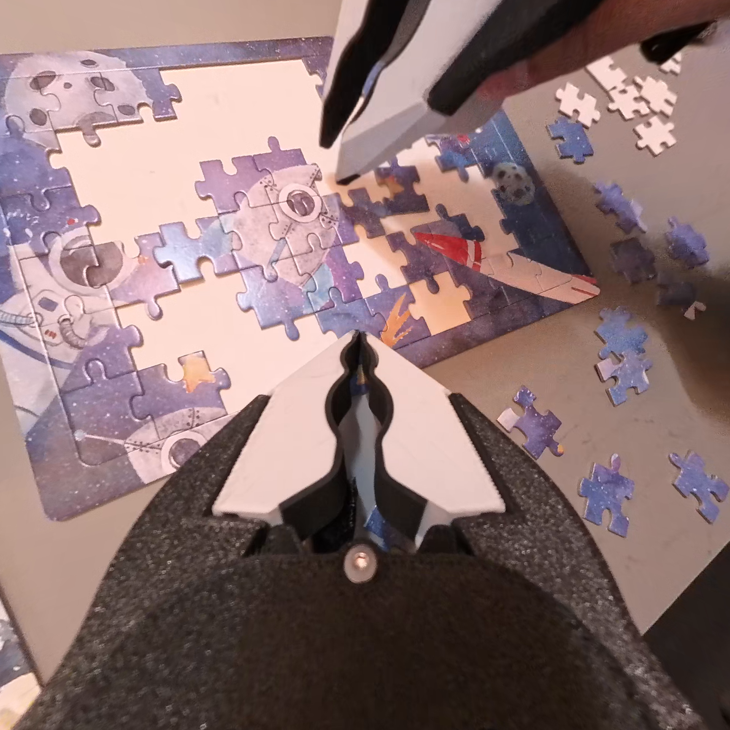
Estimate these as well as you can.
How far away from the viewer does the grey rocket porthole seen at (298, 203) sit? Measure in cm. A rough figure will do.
16 centimeters

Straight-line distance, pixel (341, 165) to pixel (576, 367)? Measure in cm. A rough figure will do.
17 centimeters

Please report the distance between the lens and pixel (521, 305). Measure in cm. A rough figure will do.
18 centimeters

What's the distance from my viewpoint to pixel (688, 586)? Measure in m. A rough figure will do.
0.17 meters

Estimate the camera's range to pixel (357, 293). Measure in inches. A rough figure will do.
6 inches

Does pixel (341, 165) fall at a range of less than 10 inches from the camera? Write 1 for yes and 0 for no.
1

